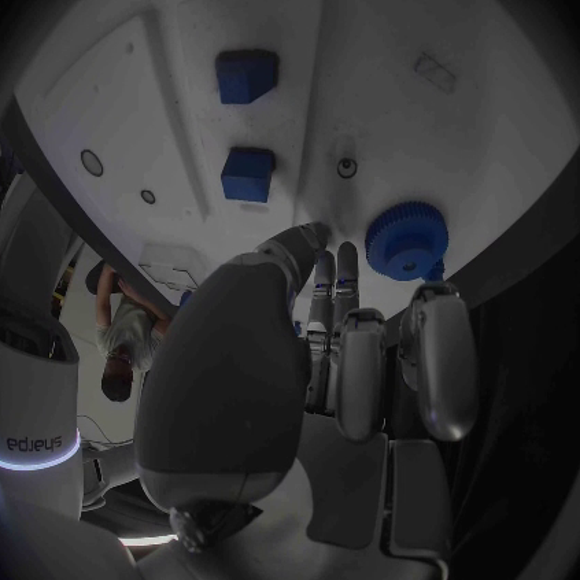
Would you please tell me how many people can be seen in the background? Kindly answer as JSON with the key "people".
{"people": 1}
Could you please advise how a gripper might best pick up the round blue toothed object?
Grip it gently but firmly on opposite sides of its toothed rim, keeping the fingers evenly placed so it doesn't tilt.
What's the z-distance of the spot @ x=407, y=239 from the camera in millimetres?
104 millimetres
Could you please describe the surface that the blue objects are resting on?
They are resting on a pale, smooth surface that looks white or light grey, with some raised or recessed areas.
